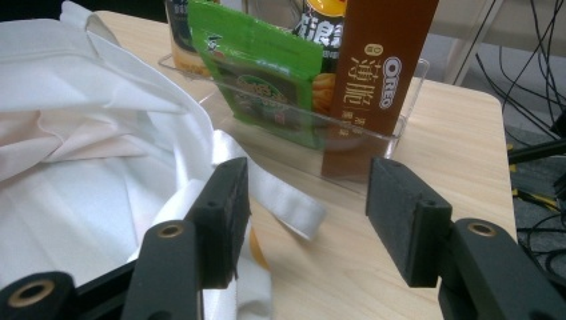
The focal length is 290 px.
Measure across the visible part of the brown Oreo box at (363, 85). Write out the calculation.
Physical size ≈ 5.2 cm
Edges: (336, 81), (406, 92)
Size in the image = sqrt((406 - 336)^2 + (92 - 81)^2) = 71 px
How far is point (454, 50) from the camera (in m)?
1.652
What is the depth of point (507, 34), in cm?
124.1
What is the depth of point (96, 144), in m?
0.296
